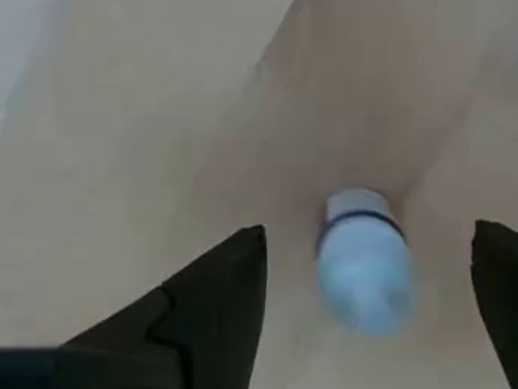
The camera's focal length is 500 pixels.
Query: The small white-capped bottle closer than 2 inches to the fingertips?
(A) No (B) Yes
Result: (B)
